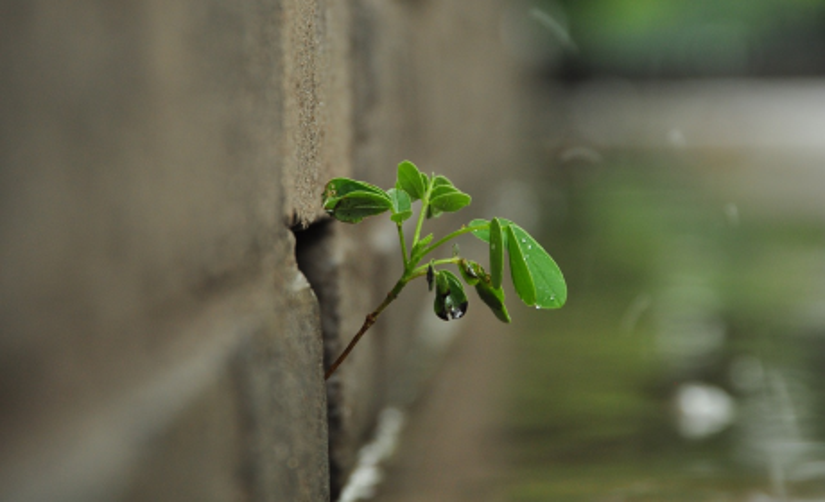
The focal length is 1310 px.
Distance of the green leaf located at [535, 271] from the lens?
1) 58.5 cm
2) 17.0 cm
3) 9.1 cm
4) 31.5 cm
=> 4
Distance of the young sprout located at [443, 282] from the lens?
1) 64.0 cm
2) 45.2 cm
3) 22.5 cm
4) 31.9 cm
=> 4
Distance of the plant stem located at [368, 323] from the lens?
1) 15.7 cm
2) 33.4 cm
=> 2
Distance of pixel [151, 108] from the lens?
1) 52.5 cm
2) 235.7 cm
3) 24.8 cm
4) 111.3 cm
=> 3
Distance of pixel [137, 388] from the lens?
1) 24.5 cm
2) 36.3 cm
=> 1
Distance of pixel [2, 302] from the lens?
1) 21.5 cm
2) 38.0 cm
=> 1
